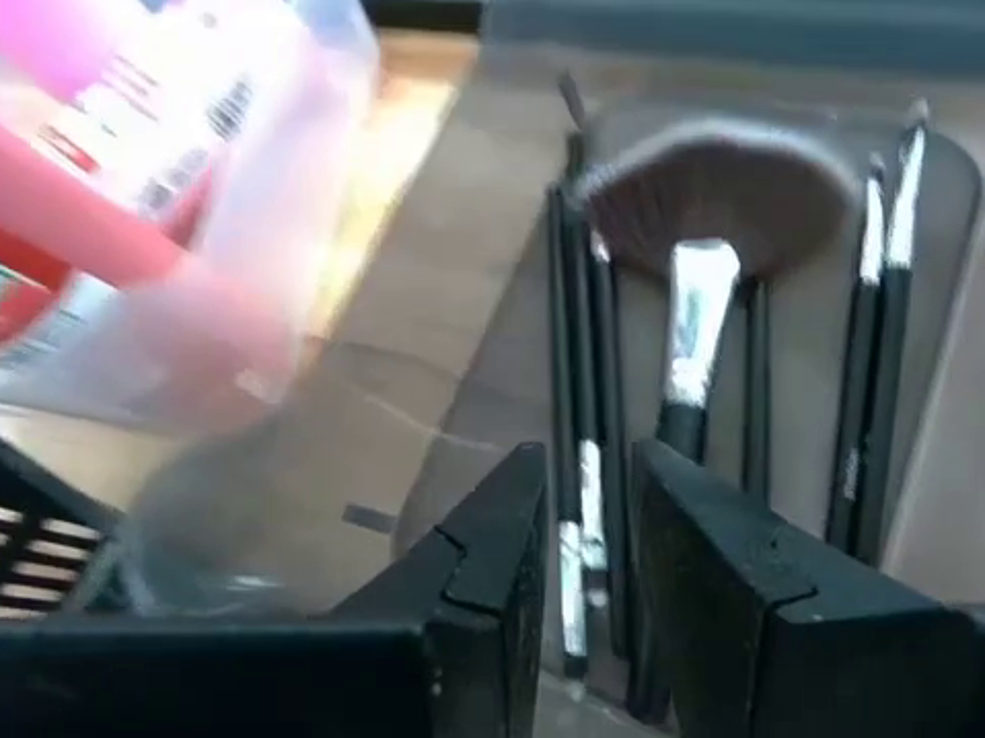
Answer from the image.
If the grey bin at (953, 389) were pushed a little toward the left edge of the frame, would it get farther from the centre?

no

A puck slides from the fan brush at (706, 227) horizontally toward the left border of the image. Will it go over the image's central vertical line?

yes

